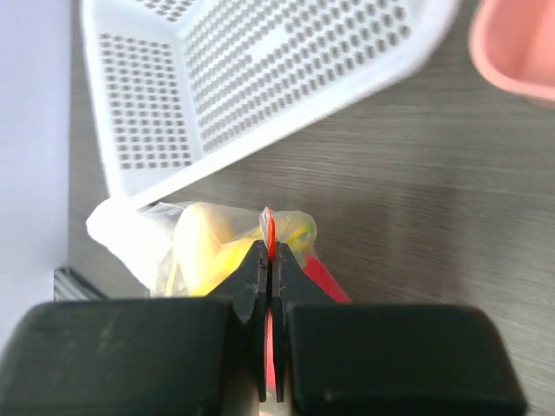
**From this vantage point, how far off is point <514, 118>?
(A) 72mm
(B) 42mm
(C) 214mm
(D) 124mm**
(C) 214mm

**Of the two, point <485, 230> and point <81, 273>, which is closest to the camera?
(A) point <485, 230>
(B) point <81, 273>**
(A) point <485, 230>

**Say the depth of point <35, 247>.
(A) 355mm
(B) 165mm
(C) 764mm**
(C) 764mm

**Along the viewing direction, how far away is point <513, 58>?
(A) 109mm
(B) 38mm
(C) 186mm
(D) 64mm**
(C) 186mm

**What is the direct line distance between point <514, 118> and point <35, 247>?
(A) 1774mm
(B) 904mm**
(B) 904mm

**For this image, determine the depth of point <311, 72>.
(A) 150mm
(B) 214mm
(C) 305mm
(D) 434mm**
(C) 305mm

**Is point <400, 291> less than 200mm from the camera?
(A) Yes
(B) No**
(B) No

